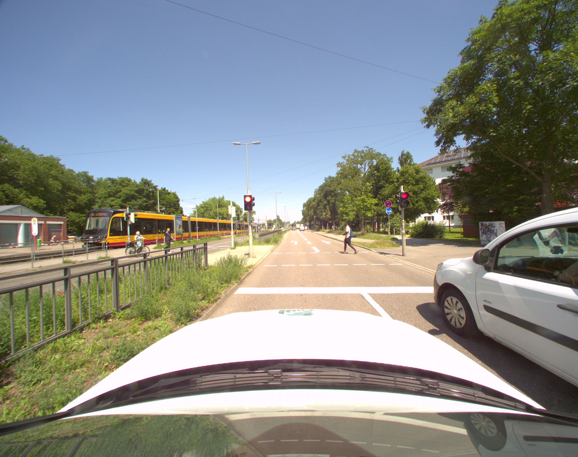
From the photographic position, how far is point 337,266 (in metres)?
7.99

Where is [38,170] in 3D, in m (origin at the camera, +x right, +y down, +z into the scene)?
(-54.75, -11.97, 46.47)

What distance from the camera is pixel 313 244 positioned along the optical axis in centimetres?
1816

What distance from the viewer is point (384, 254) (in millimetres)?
11307

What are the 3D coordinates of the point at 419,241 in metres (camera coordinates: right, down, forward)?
(9.56, 1.08, 16.31)

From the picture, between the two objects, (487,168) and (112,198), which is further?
(112,198)

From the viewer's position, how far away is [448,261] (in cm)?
327

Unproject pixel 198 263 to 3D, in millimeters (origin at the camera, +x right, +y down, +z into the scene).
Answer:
(-2868, 1096, 6547)

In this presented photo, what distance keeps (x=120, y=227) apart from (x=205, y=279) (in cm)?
1800

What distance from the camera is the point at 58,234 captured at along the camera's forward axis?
2612 cm

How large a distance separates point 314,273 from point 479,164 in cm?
1411

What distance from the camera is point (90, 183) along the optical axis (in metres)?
68.6

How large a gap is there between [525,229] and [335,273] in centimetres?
505

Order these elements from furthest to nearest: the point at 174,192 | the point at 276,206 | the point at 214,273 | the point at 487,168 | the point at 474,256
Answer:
the point at 174,192, the point at 276,206, the point at 487,168, the point at 214,273, the point at 474,256

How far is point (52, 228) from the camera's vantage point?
84.3ft

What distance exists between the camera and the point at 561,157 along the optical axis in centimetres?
1060

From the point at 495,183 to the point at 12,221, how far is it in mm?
41414

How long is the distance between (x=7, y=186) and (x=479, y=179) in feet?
240

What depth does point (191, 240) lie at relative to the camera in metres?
25.5

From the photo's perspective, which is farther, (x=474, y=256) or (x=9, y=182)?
(x=9, y=182)

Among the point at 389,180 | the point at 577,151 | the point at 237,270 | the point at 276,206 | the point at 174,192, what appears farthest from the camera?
the point at 174,192

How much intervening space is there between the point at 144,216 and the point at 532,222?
992 inches

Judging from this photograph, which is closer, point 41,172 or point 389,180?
point 389,180
